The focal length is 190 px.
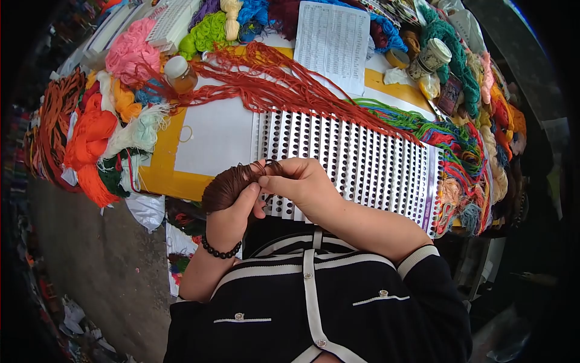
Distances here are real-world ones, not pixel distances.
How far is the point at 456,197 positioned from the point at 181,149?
77.9 cm

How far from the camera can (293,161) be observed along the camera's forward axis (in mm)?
262

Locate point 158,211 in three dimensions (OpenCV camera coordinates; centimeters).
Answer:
(-66.3, 14.8, 79.3)

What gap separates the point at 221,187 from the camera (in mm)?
237

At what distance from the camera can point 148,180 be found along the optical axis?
403 millimetres

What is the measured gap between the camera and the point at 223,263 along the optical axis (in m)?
0.275

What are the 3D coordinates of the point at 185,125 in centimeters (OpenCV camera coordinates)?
(-26.6, -15.0, 42.4)

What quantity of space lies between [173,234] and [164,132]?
831 millimetres

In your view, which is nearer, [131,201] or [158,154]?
[158,154]

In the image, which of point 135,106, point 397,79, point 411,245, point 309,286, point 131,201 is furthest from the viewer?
point 131,201

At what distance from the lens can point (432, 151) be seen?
380 mm

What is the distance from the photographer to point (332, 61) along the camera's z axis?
440 millimetres

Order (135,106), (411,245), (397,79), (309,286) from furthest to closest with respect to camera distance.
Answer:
(397,79) → (135,106) → (411,245) → (309,286)

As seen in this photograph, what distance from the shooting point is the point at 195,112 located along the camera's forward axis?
0.427 meters

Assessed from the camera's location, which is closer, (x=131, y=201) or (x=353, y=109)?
(x=353, y=109)

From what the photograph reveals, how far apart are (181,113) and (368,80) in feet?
1.779

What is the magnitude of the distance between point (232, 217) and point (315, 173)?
0.412ft

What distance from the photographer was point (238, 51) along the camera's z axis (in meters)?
0.451

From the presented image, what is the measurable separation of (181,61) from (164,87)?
117 millimetres

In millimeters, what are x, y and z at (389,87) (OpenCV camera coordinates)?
(313, -292, 457)

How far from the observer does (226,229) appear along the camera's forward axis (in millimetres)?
241

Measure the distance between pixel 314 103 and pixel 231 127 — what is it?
210 millimetres

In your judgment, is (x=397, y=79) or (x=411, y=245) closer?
(x=411, y=245)
